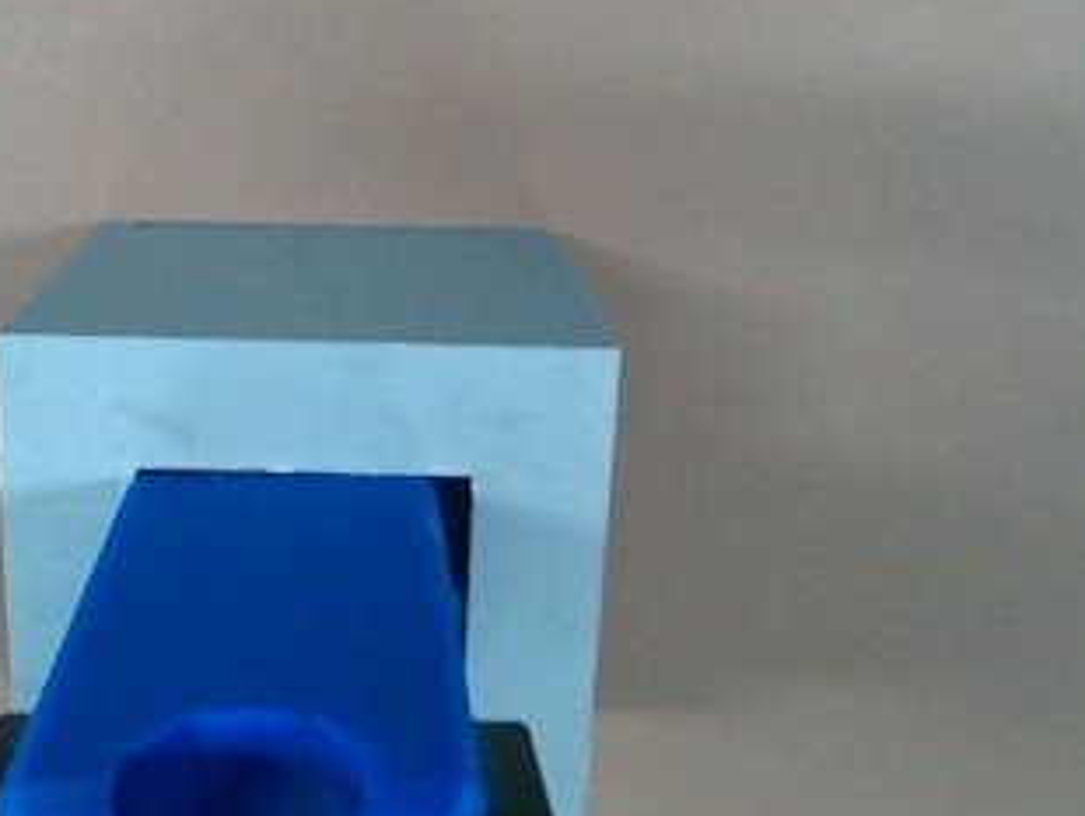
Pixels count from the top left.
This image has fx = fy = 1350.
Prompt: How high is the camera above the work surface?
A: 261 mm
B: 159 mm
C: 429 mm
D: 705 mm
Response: A

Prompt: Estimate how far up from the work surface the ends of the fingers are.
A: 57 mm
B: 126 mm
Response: B

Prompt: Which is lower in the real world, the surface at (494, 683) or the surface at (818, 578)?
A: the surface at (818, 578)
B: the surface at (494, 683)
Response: A

